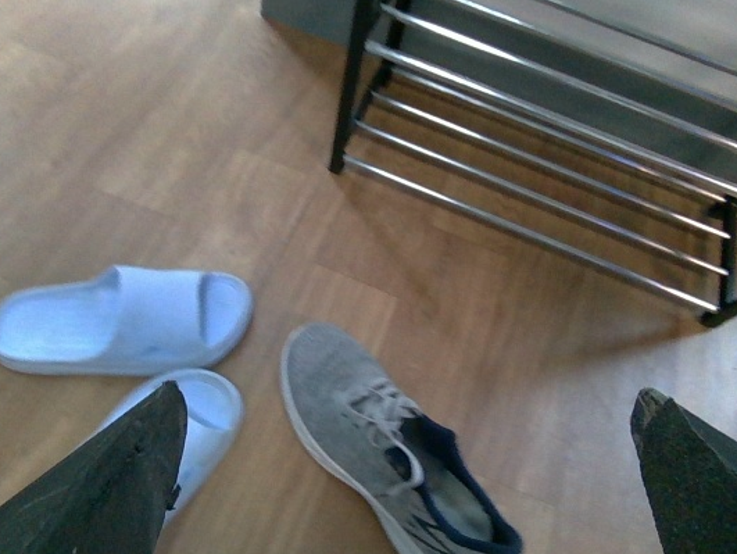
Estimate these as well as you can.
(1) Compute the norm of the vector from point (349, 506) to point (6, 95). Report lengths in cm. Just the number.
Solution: 62.4
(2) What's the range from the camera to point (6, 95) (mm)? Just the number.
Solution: 662
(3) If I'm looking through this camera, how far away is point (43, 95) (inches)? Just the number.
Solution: 26.4
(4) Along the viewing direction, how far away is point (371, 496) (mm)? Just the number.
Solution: 474
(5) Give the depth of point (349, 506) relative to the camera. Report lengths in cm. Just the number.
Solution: 49.4
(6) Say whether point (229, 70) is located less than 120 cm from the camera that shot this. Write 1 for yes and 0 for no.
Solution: 1
